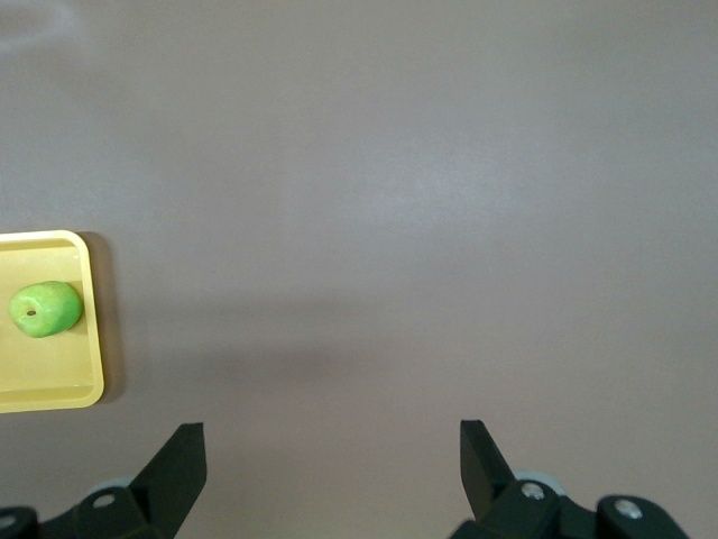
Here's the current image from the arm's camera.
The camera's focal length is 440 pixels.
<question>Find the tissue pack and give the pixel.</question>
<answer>not in this picture</answer>
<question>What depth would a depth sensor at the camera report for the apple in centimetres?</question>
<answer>approx. 58.2 cm</answer>
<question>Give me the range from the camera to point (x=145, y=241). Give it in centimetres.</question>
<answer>approx. 64.8 cm</answer>
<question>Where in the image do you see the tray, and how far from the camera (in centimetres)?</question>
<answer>(x=46, y=376), 66.5 cm</answer>
